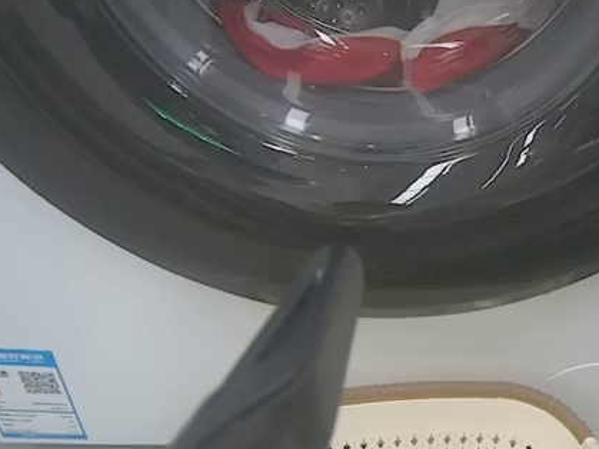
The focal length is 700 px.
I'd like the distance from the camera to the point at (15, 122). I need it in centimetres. Maybe 41.7 cm.
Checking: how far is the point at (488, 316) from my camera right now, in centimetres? 50.9 cm from the camera.
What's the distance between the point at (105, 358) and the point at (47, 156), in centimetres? Around 21.5 cm.
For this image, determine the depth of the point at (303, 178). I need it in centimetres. I'd estimate 43.3 cm.
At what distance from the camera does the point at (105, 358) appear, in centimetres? 59.2 cm from the camera.
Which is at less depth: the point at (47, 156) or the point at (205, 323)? The point at (47, 156) is nearer the lens.
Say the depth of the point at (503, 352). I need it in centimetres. Looks like 53.3 cm.
